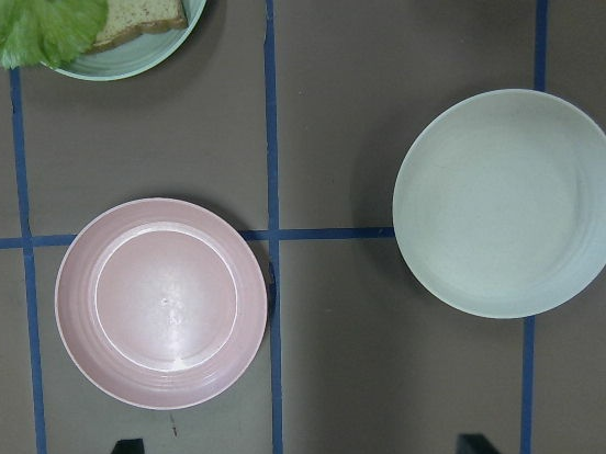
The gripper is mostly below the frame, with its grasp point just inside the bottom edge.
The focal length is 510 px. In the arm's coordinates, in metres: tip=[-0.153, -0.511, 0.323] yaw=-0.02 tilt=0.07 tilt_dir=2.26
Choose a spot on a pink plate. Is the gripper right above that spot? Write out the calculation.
Pink plate: pixel (161, 304)
Going straight down, the gripper lands at: (289, 303)
Error right in the picture ≈ -0.125 m
Error up in the picture ≈ 0.000 m
Picture right, in the arm's axes = (cos(yaw), sin(yaw)) = (cos(-0.02), sin(-0.02)) = (1.000, -0.020)
Picture up, in the arm's axes = (-sin(yaw), cos(yaw)) = (0.020, 1.000)
Move = error right × picture right + error up × picture up = -0.125 × (1.000, -0.020) + 0.000 × (0.020, 1.000) = (-0.125, 0.003) m
New position = tip + move = (-0.153, -0.511) + (-0.125, 0.003) = (-0.278, -0.508) m
Distance to move = √((-0.125)² + 0.003²) = 0.125 m
Lined up (within 0.02 m)? 0.125 ≥ 0.02, so no
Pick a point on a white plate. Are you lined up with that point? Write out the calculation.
White plate: pixel (502, 202)
Going straight down, the gripper lands at: (289, 303)
Error right in the picture ≈ 0.196 m
Error up in the picture ≈ 0.093 m
Picture right, in the arm's axes = (cos(yaw), sin(yaw)) = (cos(-0.02), sin(-0.02)) = (1.000, -0.020)
Picture up, in the arm's axes = (-sin(yaw), cos(yaw)) = (0.020, 1.000)
Move = error right × picture right + error up × picture up = 0.196 × (1.000, -0.020) + 0.093 × (0.020, 1.000) = (0.198, 0.089) m
New position = tip + move = (-0.153, -0.511) + (0.198, 0.089) = (0.045, -0.422) m
Distance to move = √(0.198² + 0.089²) = 0.217 m
Lined up (within 0.02 m)? 0.217 ≥ 0.02, so no
